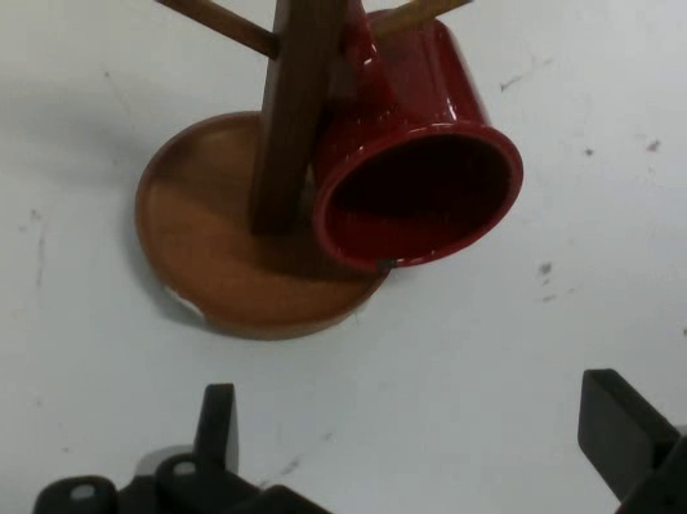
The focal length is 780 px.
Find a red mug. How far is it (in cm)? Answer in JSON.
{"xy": [416, 177], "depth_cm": 43.5}
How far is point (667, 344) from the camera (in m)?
0.459
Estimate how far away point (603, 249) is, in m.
0.487
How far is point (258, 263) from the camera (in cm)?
42.8
